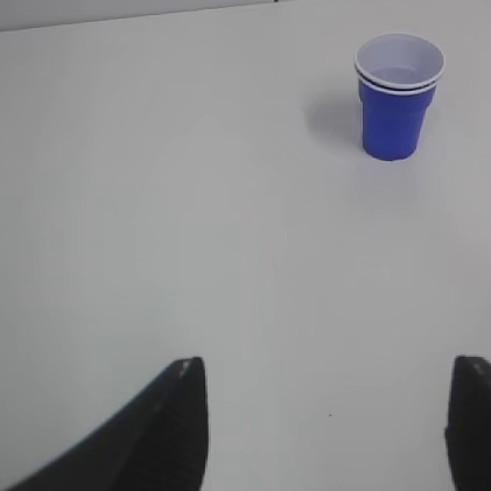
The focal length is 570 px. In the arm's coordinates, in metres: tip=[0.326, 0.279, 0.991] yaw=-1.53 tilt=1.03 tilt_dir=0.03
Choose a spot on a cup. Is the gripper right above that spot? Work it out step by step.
Cup: pixel (398, 65)
Spot straight below the gripper: below the image
Offset right in the image ≈ 0.067 m
Offset up in the image ≈ 0.370 m
Image right, in the arm's axes = (cos(yaw), sin(yaw)) = (cos(-1.53), sin(-1.53)) = (0.041, -0.999)
Image up, in the arm's axes = (-sin(yaw), cos(yaw)) = (0.999, 0.041)
Move = offset right * image right + offset up * image up = 0.067 * (0.041, -0.999) + 0.370 * (0.999, 0.041) = (0.372, -0.052) m
Target = tip + move = (0.326, 0.279) + (0.372, -0.052) = (0.698, 0.227) m
Length of the move = sqrt(0.372^2 + (-0.052)^2) = 0.376 m
Lined up (within 0.02 m)? 0.376 >= 0.02, so no
